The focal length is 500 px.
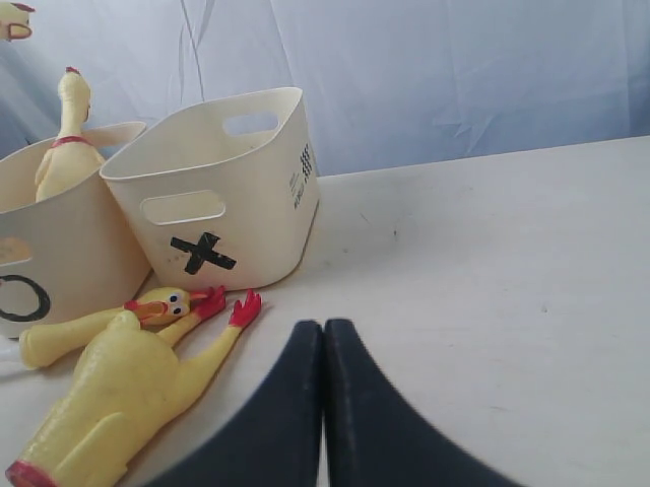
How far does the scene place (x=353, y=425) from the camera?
0.241 feet

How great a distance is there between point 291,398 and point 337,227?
1.623 feet

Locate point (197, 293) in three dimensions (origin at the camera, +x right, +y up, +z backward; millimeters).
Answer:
(-123, -70, -489)

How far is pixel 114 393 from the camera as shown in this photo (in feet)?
1.082

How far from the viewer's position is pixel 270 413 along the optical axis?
0.253 feet

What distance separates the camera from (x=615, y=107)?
71.0 cm

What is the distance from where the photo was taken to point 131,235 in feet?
1.800

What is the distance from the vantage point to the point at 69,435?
0.312 m

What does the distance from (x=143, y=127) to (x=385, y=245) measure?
328mm

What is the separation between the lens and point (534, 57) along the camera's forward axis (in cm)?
69.8

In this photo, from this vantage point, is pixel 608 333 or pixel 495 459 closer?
pixel 495 459

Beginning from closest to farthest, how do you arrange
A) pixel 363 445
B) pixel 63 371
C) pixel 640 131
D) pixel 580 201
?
pixel 363 445 < pixel 63 371 < pixel 580 201 < pixel 640 131

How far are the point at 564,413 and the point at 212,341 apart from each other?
0.923ft

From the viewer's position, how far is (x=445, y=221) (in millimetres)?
534

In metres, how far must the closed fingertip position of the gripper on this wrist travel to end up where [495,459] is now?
0.230

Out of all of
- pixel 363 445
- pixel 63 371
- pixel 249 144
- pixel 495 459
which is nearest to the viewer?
pixel 363 445

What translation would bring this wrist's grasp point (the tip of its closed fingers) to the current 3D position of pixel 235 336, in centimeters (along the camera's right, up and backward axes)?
(-7.6, -6.7, -31.3)

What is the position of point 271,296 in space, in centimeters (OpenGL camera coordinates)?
(-5.1, -7.3, -48.7)

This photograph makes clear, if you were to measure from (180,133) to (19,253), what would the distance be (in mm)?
250

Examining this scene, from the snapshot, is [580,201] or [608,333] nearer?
[608,333]

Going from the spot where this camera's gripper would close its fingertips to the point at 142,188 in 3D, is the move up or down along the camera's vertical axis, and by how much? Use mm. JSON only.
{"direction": "up", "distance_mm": 62}

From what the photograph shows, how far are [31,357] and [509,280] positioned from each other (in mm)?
415

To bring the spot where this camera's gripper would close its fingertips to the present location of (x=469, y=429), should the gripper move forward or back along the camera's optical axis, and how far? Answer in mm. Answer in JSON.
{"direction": "forward", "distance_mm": 196}

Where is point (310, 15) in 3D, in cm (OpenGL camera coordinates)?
(-1.9, 29.8, -72.5)

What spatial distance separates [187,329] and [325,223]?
205 mm

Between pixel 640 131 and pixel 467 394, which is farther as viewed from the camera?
pixel 640 131

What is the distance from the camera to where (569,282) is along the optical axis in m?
0.410
